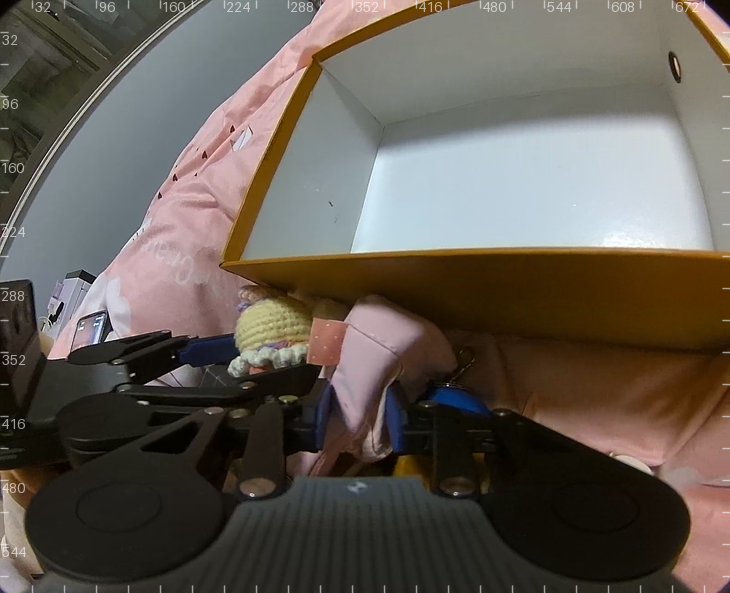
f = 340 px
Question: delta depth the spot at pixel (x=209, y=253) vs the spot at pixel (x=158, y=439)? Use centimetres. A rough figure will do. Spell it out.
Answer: Twenty centimetres

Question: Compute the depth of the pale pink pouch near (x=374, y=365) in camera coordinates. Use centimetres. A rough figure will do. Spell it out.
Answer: Thirteen centimetres

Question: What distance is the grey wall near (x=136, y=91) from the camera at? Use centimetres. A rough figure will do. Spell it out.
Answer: Ninety-seven centimetres

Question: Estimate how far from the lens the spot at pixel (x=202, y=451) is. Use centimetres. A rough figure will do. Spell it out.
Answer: Seven centimetres

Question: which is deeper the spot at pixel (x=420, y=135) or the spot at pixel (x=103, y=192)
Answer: The spot at pixel (x=103, y=192)

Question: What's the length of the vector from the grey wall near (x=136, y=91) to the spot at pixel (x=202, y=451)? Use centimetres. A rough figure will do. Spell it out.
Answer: One hundred fifty-seven centimetres

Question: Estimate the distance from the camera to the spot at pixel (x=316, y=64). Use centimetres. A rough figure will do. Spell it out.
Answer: Twenty-five centimetres

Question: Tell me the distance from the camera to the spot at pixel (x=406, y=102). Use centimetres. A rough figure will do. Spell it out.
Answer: Twenty-nine centimetres

